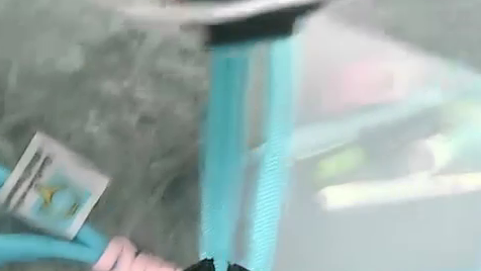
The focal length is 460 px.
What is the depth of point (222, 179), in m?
0.146
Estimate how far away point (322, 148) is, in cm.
24.8
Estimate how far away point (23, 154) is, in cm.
17.3
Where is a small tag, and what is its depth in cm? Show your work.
Location: (55, 187)
Endpoints: (16, 166), (89, 212)
Apparent size = sqrt((89 - 16)**2 + (212 - 166)**2) = 86 px
Physical size ~ 3.1 cm
Depth = focal length * physical size / apparent size = 460 * 3.1 / 86 = 16.6 cm
